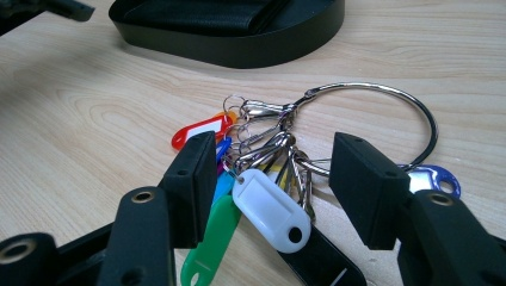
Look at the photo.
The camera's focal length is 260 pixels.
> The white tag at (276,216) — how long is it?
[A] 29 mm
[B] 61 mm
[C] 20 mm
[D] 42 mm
[D] 42 mm
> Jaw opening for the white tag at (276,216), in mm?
20 mm
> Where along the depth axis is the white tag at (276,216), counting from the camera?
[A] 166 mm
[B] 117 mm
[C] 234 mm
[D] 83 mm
[B] 117 mm
